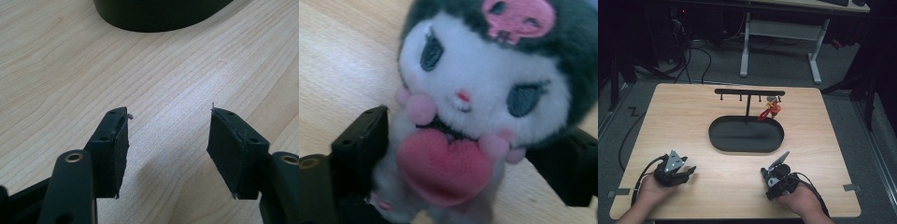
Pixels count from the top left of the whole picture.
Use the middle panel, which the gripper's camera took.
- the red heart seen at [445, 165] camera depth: 2.2 inches
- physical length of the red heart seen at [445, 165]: 1.1 inches
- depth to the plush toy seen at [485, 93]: 2.0 inches
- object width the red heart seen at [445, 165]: 0.7 inches
